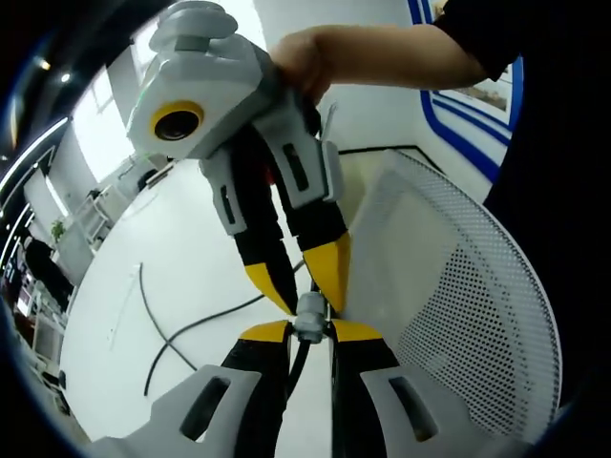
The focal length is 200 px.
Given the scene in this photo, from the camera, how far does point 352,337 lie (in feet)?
0.273

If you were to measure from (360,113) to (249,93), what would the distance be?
215.9 centimetres

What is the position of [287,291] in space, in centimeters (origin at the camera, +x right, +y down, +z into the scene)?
(-1.3, 4.0, 12.7)

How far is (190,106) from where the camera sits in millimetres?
62

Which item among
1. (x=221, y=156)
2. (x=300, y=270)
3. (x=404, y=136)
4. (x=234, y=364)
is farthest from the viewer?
(x=404, y=136)

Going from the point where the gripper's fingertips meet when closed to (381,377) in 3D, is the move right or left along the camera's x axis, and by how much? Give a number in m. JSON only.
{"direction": "right", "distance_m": 0.022}

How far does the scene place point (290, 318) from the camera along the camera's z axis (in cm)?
30.2

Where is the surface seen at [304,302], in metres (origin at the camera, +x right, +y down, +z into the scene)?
(-0.003, 0.043, 0.114)

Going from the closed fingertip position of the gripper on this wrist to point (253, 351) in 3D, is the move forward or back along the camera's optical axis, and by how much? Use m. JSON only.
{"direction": "back", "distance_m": 0.043}

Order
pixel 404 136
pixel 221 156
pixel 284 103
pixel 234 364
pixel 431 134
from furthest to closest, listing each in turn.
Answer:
pixel 404 136 > pixel 431 134 > pixel 221 156 > pixel 284 103 > pixel 234 364

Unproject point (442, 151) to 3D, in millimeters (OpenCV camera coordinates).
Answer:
(1229, -720, 1451)

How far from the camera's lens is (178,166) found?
107.5cm

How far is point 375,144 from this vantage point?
205.7cm

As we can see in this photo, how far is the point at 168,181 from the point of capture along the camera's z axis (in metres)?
0.915

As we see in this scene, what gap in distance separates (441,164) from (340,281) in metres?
2.017

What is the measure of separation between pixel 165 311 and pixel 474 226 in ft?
1.736

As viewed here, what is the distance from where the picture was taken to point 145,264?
0.461 metres

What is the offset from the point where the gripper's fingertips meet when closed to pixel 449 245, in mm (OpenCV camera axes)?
(115, -45, 25)

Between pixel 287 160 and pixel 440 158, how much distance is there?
6.608ft

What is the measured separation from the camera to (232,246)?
0.445 m

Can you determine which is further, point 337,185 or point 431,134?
point 431,134

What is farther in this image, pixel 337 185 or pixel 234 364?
pixel 337 185

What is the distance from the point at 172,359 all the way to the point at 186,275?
20.5 cm

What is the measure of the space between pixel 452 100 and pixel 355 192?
1.184 meters

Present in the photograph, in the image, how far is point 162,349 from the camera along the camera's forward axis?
0.273 metres

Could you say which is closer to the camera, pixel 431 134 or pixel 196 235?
pixel 196 235

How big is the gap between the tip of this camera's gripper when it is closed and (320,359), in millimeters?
184
